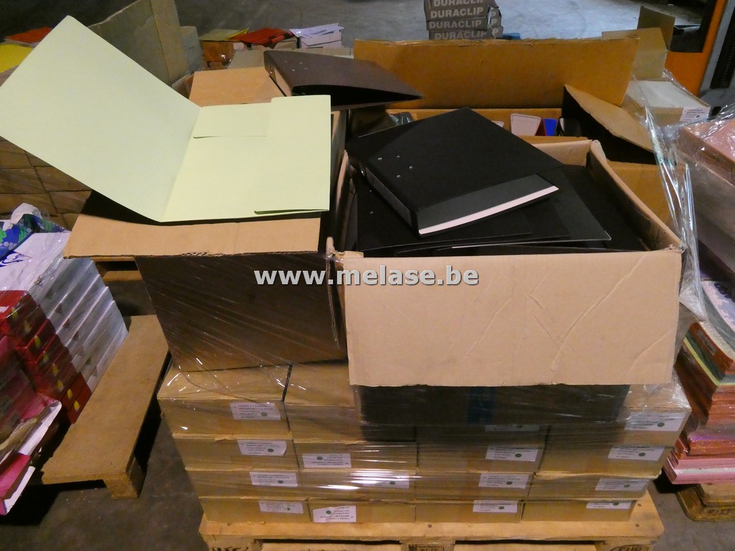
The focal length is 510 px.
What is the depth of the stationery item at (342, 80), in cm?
115.5
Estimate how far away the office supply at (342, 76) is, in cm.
115.5
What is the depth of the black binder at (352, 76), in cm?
115.5
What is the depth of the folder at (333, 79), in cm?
115.5
